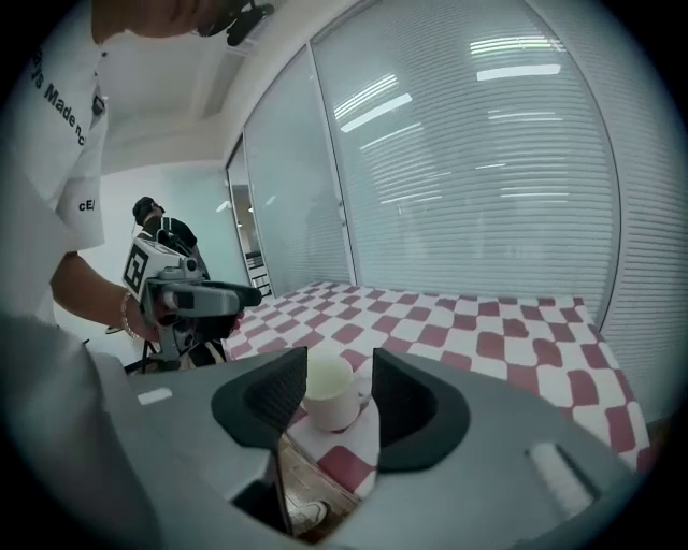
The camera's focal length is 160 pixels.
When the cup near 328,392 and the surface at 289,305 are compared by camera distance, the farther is the surface at 289,305.
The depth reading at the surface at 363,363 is 331 millimeters.
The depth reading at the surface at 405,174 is 534 millimeters.
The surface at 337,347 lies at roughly 402 millimeters from the camera.
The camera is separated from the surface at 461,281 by 507 millimeters.
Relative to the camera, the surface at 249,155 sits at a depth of 1249 millimeters.
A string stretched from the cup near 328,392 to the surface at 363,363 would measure 166 millimeters.
